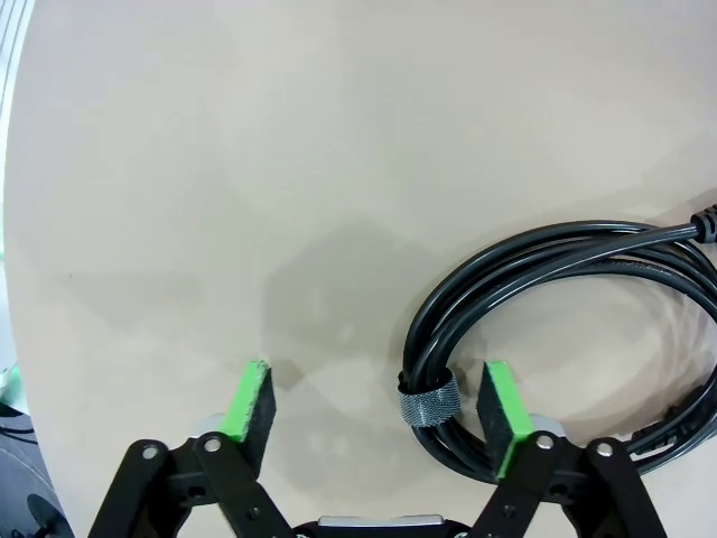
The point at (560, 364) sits 14.7 centimeters from the camera.
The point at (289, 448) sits 16.3 centimeters from the camera.
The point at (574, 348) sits 14.6 centimeters from the camera.
